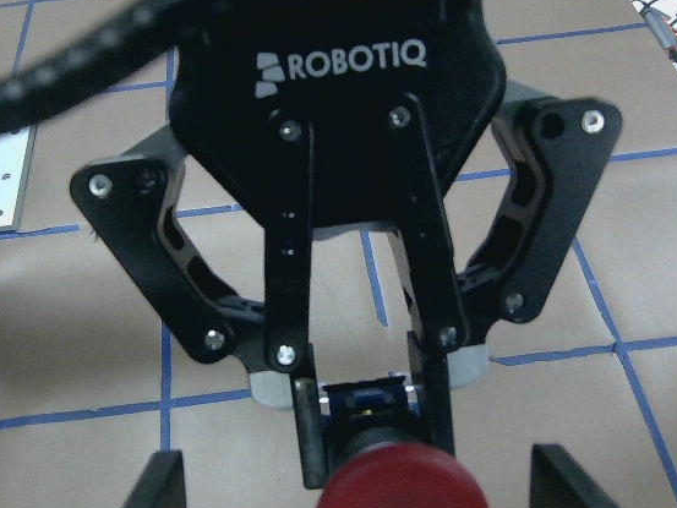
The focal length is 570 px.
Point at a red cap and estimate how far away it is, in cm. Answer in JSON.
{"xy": [400, 496], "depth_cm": 11.9}
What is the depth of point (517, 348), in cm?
59.8
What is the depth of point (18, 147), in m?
0.776
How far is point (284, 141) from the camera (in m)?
0.141
